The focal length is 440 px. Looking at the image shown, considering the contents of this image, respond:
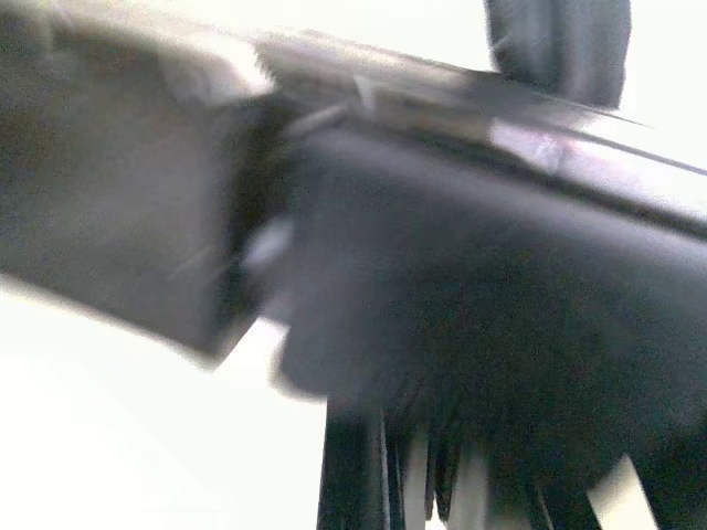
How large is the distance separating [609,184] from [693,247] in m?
0.013

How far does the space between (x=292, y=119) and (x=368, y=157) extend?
0.011 metres

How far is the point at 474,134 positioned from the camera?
5.4cm

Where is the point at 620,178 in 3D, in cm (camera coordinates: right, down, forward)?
(2.9, -0.9, 4.6)

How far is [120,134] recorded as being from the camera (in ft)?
0.199

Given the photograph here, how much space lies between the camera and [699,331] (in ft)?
0.151

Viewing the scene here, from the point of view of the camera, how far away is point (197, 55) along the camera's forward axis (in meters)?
0.055

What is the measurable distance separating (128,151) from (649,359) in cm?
7.1

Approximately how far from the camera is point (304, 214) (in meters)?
0.056

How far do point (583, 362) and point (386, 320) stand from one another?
25mm

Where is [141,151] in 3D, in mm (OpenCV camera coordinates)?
(-29, -16, 61)

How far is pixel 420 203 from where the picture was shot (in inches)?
2.27

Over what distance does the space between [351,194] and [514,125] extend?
25mm

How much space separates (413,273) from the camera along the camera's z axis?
59 millimetres

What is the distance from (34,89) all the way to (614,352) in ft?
0.269

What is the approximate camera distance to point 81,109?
2.38 inches

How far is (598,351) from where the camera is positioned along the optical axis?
4.9 cm

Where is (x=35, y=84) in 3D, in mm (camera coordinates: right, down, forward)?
(-43, -25, 60)
